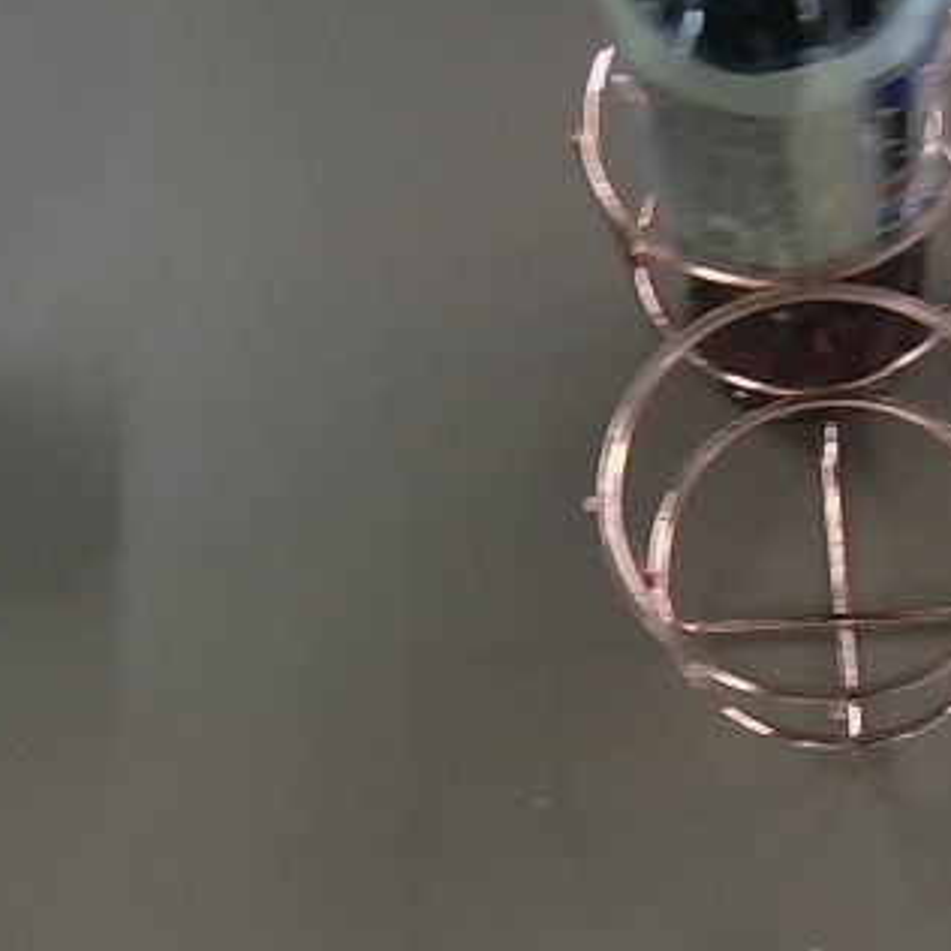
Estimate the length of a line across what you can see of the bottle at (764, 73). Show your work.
True size: about 5.5 cm
Edges: (630, 73), (943, 73)
Size in pixels = 943 - 630 = 313 px
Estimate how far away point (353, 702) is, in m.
0.41
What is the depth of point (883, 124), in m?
0.24
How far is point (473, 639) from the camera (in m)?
0.41
